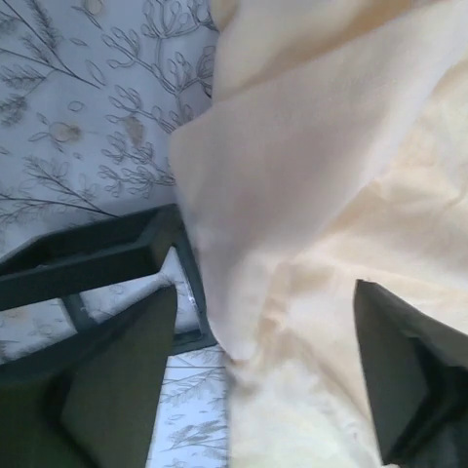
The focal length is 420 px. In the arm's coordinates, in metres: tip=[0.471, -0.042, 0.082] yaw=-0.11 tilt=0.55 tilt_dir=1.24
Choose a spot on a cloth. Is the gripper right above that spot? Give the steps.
Cloth: pixel (432, 150)
Spot straight below the gripper: (256, 244)
Gap right in the picture ≈ 0.090 m
Gap up in the picture ≈ 0.040 m
Picture right, in the arm's axes = (cos(yaw), sin(yaw)) = (cos(-0.11), sin(-0.11)) = (0.994, -0.110)
Picture up, in the arm's axes = (-sin(yaw), cos(yaw)) = (0.110, 0.994)
Move = gap right × picture right + gap up × picture up = 0.090 × (0.994, -0.110) + 0.040 × (0.110, 0.994) = (0.094, 0.030) m
Target = tip + move = (0.471, -0.042) + (0.094, 0.030) = (0.565, -0.012) m
Length of the move = √(0.094² + 0.030²) = 0.099 m
Lined up (within 0.02 m)? 0.099 ≥ 0.02, so no
